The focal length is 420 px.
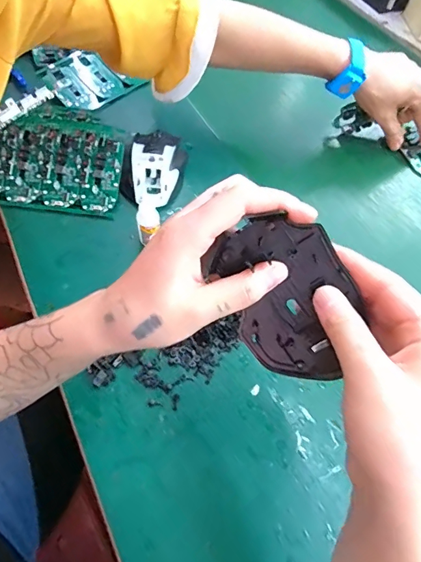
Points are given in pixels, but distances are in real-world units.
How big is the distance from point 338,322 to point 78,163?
15.08 inches

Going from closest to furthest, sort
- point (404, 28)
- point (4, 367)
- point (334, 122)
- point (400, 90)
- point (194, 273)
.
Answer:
1. point (194, 273)
2. point (4, 367)
3. point (400, 90)
4. point (334, 122)
5. point (404, 28)

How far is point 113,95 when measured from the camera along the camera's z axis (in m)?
0.600

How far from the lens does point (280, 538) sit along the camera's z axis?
0.356m

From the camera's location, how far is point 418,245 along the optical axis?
1.689 feet

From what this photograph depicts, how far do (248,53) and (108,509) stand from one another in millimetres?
487

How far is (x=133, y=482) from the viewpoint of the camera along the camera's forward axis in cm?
37.3

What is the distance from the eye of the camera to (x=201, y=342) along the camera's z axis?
42.4 cm

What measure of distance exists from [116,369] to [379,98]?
43.7 centimetres

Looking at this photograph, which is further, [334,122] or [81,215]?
[334,122]

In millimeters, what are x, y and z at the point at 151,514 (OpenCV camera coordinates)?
(-51, 193, 363)

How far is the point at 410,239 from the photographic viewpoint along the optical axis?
1.704 ft

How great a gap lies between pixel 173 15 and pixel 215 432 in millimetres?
435

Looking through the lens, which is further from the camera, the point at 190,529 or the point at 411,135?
the point at 411,135

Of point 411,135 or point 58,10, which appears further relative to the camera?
point 411,135

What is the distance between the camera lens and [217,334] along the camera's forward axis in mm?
430

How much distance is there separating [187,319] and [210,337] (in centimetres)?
18.4

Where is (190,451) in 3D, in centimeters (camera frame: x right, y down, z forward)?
(-2.0, 15.0, 38.5)

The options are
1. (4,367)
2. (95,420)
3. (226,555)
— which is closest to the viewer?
(4,367)

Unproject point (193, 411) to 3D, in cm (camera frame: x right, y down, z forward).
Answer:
(-1.8, 11.9, 39.9)

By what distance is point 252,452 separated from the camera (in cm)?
38.9

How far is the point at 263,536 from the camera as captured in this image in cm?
35.6

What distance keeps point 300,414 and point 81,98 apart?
508 mm
